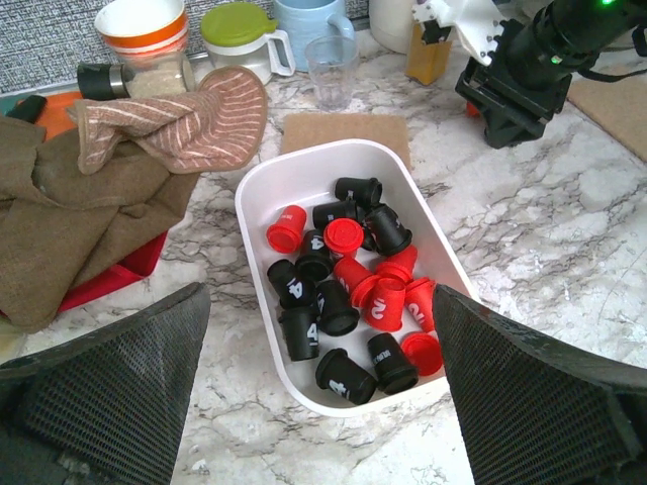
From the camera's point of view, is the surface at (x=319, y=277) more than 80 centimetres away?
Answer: No
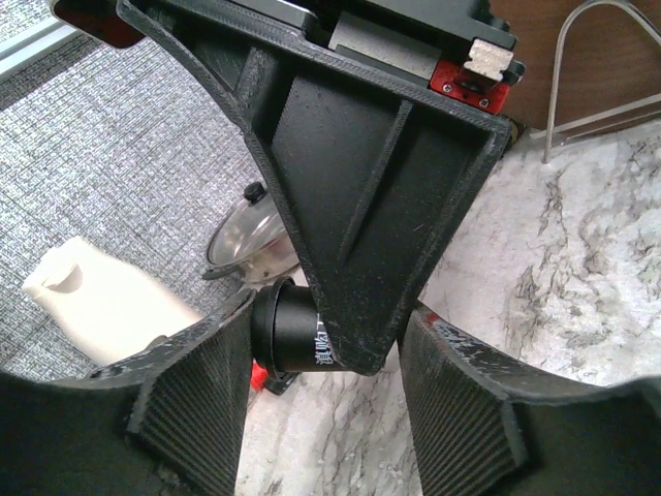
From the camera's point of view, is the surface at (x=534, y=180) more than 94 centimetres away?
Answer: No
